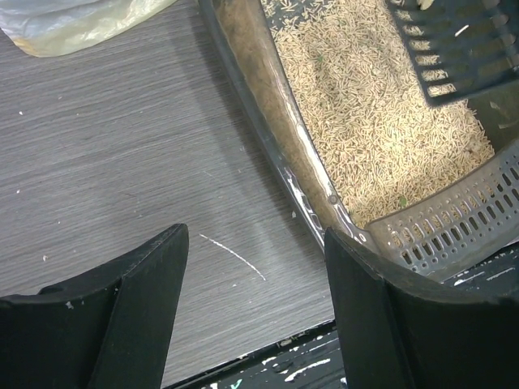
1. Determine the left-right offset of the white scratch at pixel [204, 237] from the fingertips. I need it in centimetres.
5.1cm left
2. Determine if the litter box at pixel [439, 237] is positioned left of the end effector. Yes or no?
no
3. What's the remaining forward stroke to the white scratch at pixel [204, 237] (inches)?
3.3in
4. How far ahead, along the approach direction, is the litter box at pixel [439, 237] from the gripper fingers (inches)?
2.4in
